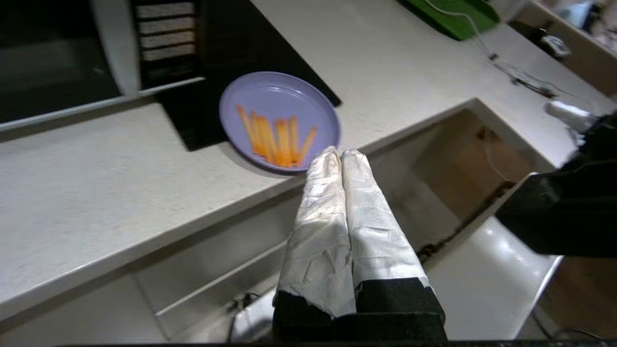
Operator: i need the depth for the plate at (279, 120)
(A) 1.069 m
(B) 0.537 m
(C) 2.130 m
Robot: (B) 0.537 m
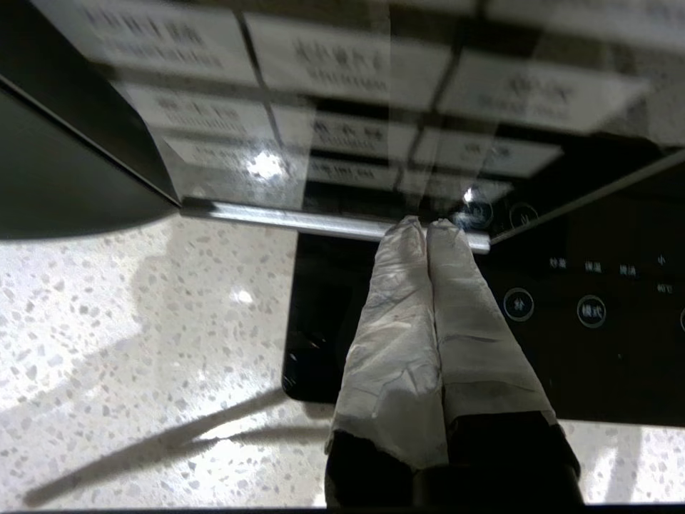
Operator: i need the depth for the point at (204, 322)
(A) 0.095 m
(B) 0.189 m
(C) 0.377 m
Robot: (B) 0.189 m
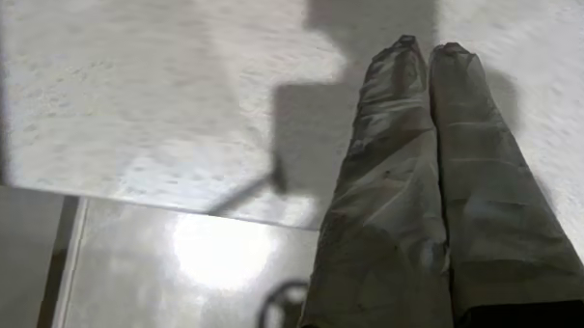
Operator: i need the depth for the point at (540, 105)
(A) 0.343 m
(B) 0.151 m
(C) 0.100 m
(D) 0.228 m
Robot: (A) 0.343 m
